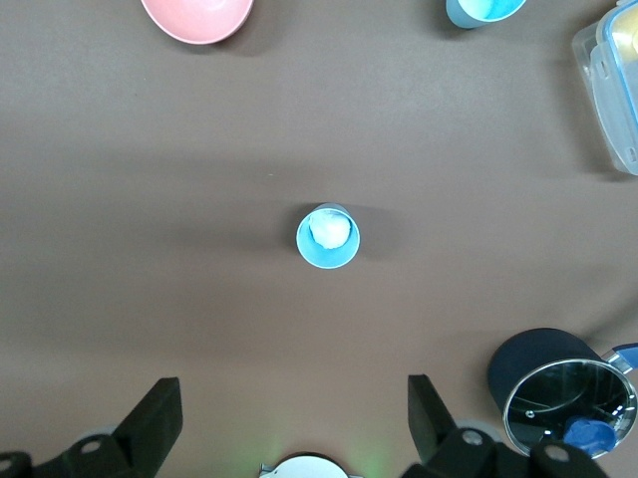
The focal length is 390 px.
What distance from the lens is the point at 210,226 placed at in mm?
558

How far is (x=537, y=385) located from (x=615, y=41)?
0.458 meters

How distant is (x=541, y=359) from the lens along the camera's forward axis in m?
0.514

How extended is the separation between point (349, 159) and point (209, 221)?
0.218 m

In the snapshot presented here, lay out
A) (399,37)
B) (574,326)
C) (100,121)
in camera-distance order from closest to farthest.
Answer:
(399,37)
(100,121)
(574,326)

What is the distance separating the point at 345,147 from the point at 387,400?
412mm

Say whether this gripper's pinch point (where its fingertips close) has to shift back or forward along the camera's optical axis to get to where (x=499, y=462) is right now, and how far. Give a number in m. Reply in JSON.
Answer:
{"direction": "back", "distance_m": 0.066}

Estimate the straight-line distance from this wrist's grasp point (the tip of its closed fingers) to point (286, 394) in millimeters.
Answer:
519

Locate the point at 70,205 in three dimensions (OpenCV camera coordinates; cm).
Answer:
(-36.9, -5.1, 56.1)

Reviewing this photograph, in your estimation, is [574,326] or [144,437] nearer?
[144,437]

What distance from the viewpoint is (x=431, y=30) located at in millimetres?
460

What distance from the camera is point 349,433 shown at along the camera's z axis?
0.658 m

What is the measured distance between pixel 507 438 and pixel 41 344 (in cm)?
79.6

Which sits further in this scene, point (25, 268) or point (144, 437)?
point (25, 268)

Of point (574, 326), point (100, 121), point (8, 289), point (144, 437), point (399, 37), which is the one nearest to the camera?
point (144, 437)

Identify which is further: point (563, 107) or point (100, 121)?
point (100, 121)

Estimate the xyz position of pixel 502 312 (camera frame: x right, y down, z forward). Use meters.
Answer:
(0.269, 0.106, 0.569)

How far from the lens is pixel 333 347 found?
607mm

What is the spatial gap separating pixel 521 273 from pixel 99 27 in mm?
653

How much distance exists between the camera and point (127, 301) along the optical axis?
23.86 inches

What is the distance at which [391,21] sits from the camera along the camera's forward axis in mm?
460

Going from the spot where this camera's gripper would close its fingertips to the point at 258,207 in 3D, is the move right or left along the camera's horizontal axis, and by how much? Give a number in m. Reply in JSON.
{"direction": "left", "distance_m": 0.078}

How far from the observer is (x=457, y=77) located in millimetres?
474

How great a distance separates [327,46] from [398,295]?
13.87 inches

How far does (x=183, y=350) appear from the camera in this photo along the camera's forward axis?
2.060 feet

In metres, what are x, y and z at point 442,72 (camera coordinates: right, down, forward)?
(0.149, -0.208, 0.474)

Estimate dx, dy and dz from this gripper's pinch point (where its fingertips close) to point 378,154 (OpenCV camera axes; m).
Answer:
(0.086, -0.173, 0.347)
